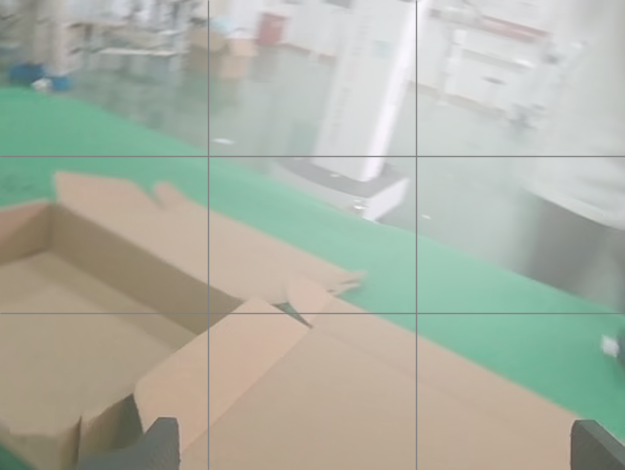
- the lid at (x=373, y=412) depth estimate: 38cm
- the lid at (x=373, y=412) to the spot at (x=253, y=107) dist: 452cm
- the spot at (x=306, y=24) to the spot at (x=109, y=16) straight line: 268cm
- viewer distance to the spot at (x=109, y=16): 517cm
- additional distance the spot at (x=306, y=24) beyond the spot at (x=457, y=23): 435cm
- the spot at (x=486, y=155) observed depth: 501cm
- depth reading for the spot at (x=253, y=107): 470cm
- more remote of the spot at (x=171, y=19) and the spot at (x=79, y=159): The spot at (x=171, y=19)
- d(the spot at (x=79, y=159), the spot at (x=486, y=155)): 468cm
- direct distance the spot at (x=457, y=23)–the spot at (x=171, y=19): 377cm
